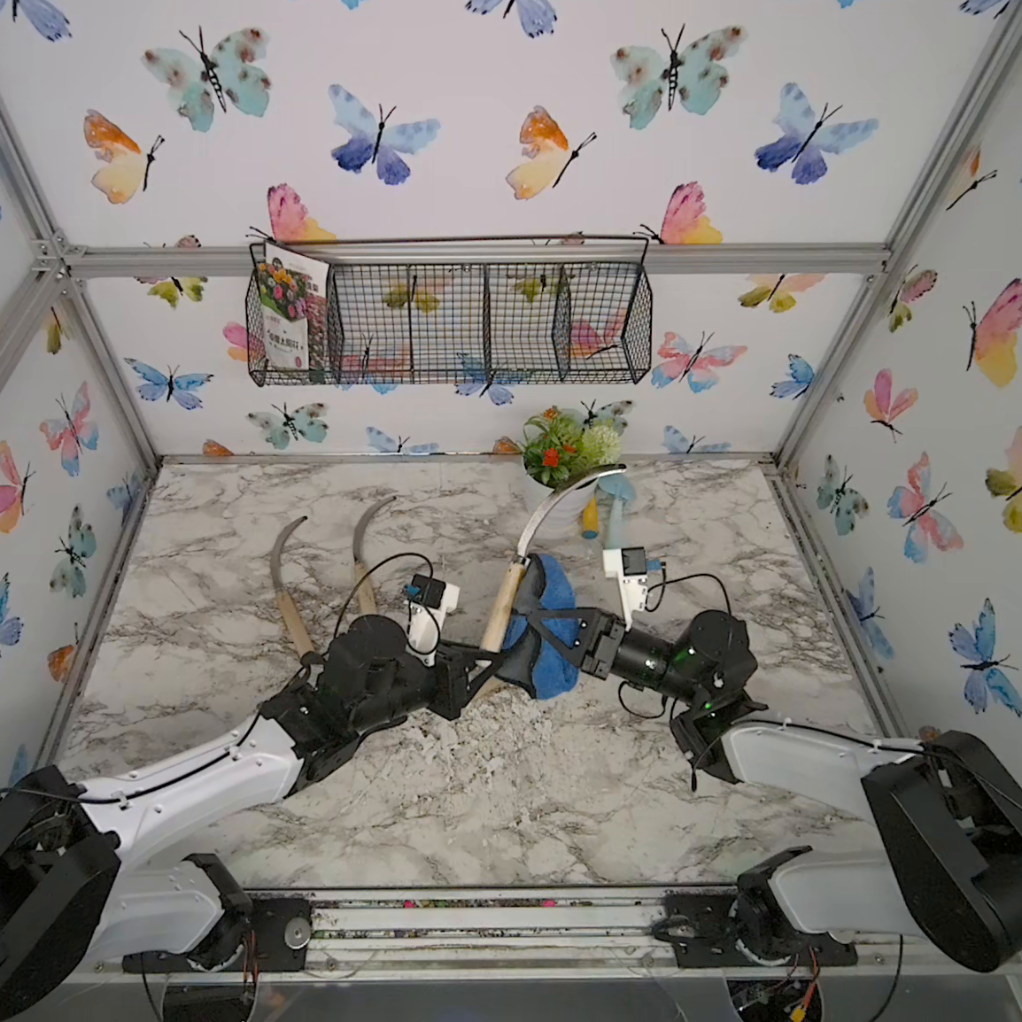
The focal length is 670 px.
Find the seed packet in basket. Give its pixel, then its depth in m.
(291, 286), 0.892 m
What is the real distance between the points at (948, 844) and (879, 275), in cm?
82.7
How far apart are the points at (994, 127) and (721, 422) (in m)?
0.517
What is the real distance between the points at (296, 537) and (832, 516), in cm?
91.1
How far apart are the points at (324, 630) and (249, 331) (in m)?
0.441
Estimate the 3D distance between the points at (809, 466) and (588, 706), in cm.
64.9
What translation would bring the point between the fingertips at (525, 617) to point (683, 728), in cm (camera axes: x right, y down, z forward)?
15.2, 10.3, -7.4
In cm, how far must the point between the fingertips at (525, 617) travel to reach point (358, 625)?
21.8
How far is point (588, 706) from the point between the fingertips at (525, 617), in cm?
25.3
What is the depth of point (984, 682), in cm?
81.6
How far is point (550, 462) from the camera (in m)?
1.023
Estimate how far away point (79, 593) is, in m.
1.058
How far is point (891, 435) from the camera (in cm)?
98.1
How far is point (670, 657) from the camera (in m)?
0.694
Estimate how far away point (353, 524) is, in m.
1.138
